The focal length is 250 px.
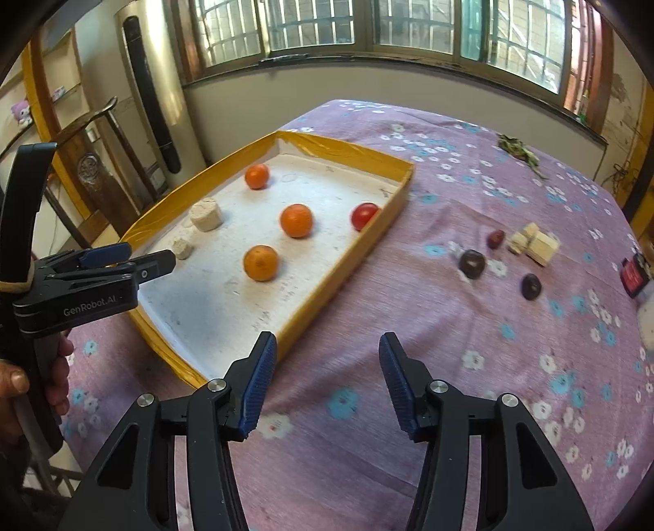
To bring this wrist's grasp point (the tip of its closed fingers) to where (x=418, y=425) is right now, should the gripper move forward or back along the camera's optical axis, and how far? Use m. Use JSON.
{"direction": "back", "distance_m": 0.066}

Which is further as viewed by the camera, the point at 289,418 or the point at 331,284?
the point at 331,284

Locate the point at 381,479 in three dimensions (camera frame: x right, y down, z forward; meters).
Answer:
(0.037, 0.136, 0.120)

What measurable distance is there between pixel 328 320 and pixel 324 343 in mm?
21

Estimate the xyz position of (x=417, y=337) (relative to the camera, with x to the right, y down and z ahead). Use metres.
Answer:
(0.072, 0.051, 0.182)

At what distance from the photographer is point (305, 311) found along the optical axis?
168 mm

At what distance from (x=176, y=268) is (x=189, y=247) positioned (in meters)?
0.027

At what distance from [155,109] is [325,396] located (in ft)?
6.198

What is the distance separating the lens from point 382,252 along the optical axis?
0.782ft

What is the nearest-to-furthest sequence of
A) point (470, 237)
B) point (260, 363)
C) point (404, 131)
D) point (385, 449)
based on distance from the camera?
1. point (260, 363)
2. point (385, 449)
3. point (470, 237)
4. point (404, 131)

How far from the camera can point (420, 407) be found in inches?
2.71

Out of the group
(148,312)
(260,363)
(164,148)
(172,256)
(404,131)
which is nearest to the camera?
(260,363)

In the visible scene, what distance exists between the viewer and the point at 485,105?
0.805 meters

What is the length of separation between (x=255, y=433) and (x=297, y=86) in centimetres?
153.9

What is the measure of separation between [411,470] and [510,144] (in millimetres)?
606

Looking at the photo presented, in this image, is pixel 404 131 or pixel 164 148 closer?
pixel 404 131

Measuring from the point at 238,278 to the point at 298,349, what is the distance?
0.090 metres

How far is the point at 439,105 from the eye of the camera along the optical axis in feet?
3.042

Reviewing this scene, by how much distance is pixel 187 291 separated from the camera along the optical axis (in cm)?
21.9

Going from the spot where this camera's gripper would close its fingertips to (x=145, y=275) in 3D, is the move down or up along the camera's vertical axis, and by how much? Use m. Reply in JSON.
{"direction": "up", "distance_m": 0.035}

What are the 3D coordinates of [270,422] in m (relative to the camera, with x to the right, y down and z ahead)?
(-0.038, 0.105, 0.151)

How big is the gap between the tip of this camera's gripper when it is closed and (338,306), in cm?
7.9

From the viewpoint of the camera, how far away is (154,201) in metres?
0.841

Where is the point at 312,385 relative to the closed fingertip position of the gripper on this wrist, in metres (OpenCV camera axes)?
(-0.010, 0.043, 0.035)

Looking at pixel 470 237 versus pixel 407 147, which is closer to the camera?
pixel 470 237

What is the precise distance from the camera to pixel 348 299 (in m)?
0.210

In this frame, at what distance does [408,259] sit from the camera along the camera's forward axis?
0.229 meters
